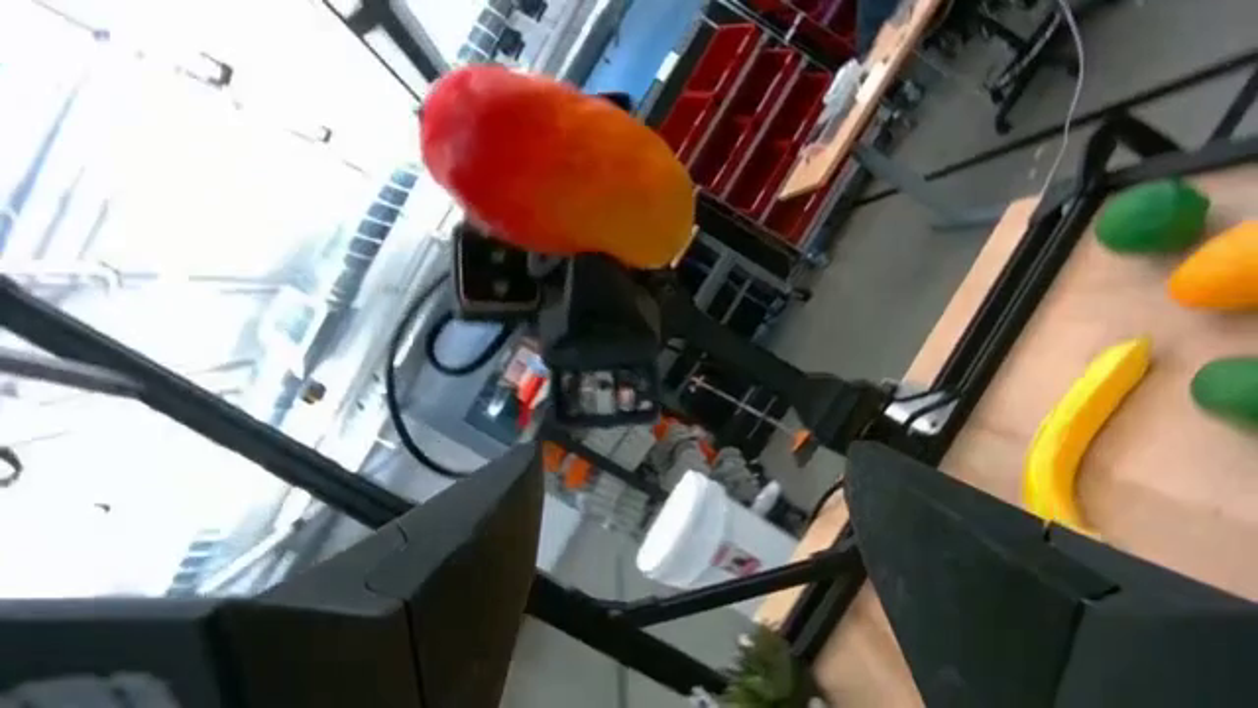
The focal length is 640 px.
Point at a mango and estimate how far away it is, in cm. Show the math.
Pixel: (1150, 223)
Edges: (1152, 183), (1152, 252)
Span in the image = 252 - 183 = 69 px
True span ≈ 6.1 cm
Distance from the camera = focal length × true span / span in the image = 640 × 6.1 / 69 = 56.6 cm
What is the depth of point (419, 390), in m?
5.21
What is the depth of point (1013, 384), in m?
0.68
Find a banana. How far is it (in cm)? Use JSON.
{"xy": [1093, 396], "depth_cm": 53.7}
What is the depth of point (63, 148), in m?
2.20
